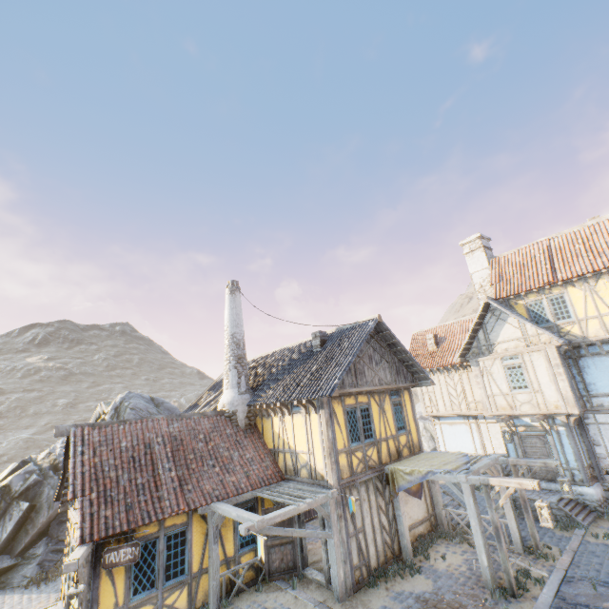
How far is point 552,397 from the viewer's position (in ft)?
46.5

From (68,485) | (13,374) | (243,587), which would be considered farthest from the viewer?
(13,374)

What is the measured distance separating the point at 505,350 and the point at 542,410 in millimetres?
3133

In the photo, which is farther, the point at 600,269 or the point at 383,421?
the point at 600,269

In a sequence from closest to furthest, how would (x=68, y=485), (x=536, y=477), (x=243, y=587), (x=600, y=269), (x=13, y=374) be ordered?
(x=243, y=587) < (x=68, y=485) < (x=600, y=269) < (x=536, y=477) < (x=13, y=374)

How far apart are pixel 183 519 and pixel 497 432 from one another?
55.1 feet

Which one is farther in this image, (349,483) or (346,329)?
(346,329)

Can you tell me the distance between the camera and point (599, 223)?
50.7ft

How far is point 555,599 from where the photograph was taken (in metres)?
8.16

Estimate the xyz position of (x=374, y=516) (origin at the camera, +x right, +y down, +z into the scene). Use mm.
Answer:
(2485, 7523, 10820)

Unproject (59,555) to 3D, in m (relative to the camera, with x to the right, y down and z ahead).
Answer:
(-10.78, 11.03, 13.39)

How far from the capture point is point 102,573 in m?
8.14

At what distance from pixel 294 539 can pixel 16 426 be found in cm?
5967

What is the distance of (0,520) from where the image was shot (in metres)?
13.4

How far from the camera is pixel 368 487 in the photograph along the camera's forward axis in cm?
1100

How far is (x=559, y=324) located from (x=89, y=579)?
2006 centimetres

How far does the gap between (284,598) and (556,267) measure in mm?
18314

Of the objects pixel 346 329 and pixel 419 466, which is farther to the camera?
pixel 346 329

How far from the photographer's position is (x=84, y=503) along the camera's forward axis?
27.9 ft

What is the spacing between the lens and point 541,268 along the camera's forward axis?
15.7m

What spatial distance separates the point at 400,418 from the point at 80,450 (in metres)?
11.9

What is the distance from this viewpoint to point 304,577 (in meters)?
10.6

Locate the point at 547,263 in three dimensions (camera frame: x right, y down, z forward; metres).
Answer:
(12.54, -2.13, 15.70)
